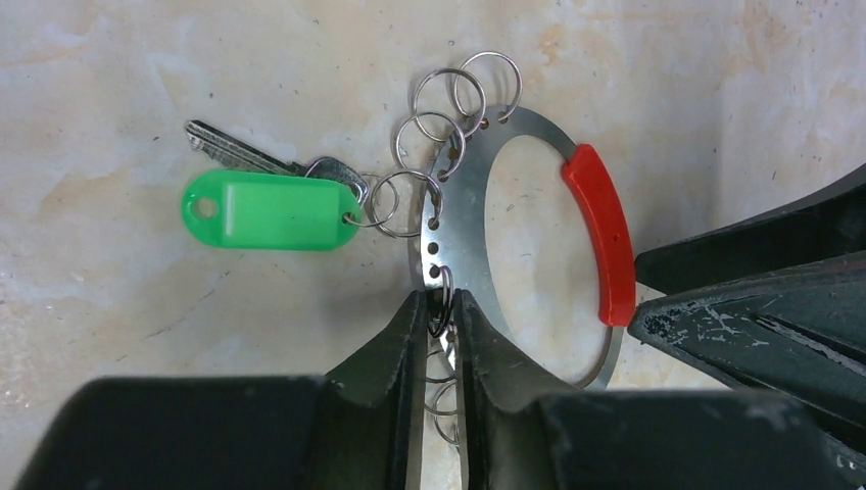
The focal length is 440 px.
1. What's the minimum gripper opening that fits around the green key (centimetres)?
2 cm
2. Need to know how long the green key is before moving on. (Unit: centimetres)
5 cm
